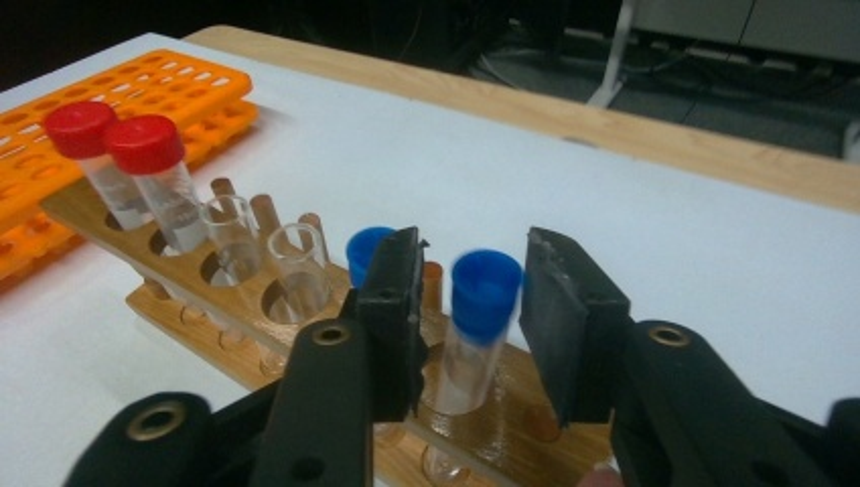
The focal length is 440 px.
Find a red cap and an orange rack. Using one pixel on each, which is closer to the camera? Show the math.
Red cap: at (145, 147), depth ≈ 13.3 cm
Orange rack: at (169, 84), depth ≈ 34.7 cm
Depths: 13.3 < 34.7
Closer: red cap
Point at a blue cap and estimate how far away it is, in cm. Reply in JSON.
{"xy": [485, 319], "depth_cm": 8.8}
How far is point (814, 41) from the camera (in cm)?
124.2
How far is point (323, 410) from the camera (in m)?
0.056
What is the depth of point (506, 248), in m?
0.273
